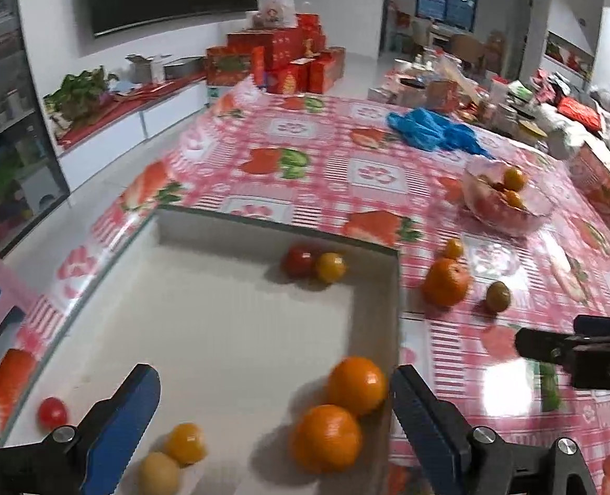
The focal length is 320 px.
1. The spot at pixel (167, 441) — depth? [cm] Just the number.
13.9
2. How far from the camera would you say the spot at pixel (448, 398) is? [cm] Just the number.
19.1
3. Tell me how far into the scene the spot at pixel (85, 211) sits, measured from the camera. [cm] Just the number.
119.1
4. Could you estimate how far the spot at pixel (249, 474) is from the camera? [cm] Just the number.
14.5
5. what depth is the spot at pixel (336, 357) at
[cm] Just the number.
20.9
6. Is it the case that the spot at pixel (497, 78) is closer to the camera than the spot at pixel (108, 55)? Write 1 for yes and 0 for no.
1
